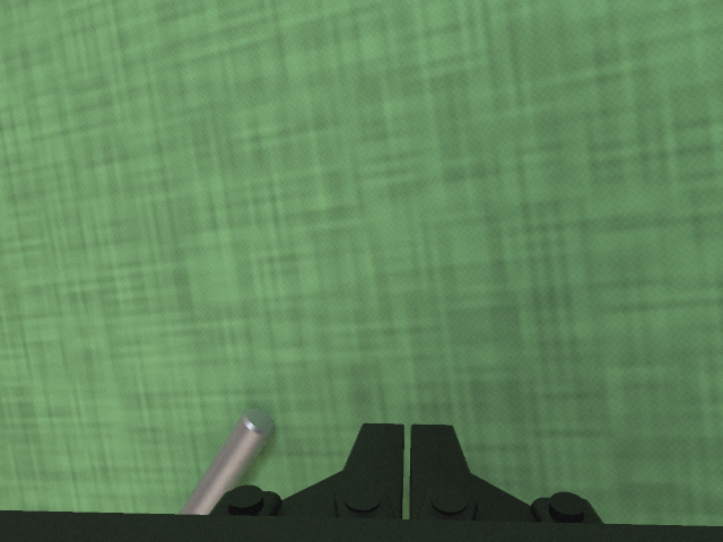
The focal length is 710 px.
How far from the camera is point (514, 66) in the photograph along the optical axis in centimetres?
11.1

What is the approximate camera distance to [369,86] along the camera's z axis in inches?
4.80

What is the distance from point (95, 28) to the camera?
14.6 cm

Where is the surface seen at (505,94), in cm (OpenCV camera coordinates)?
(2.3, -2.8, 11.2)

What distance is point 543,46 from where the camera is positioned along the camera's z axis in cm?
10.9

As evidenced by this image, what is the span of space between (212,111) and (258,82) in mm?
11

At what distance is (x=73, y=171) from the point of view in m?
0.15

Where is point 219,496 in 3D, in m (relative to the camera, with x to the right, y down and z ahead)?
(-0.028, 0.044, 0.140)

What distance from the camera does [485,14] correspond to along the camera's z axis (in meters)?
0.11

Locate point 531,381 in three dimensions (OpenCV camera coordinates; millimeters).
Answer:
(28, 18, 117)

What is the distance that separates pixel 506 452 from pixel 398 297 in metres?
0.03

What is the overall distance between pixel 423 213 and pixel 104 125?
71mm

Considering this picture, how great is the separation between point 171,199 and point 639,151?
8.9 centimetres

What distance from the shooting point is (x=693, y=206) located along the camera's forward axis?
4.03 inches

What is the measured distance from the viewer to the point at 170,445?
0.499 feet

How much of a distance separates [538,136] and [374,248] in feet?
0.11

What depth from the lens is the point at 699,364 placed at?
105 millimetres

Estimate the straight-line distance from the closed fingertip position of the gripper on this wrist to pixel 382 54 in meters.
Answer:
0.07

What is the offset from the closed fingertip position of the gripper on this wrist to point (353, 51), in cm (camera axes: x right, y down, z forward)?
(-0.9, -6.7, 0.8)

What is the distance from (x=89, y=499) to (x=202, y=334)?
53 mm
